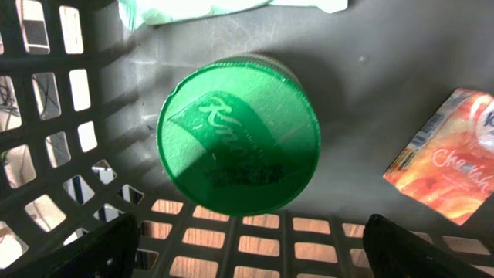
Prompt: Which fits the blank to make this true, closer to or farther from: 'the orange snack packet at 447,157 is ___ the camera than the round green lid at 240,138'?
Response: farther from

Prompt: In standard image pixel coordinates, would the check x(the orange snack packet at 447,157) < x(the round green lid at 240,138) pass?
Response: no

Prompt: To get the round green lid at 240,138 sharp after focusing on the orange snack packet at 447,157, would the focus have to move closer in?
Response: yes

